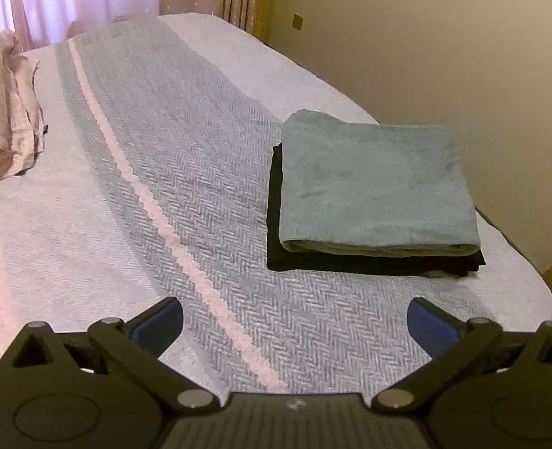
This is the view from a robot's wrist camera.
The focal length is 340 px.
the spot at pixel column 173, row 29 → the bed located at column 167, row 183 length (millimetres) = 769
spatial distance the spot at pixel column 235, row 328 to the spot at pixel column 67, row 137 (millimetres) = 567
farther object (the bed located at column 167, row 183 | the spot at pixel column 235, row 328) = bed located at column 167, row 183
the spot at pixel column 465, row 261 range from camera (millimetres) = 489
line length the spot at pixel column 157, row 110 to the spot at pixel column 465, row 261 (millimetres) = 700
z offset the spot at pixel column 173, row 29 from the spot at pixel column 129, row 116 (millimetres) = 322
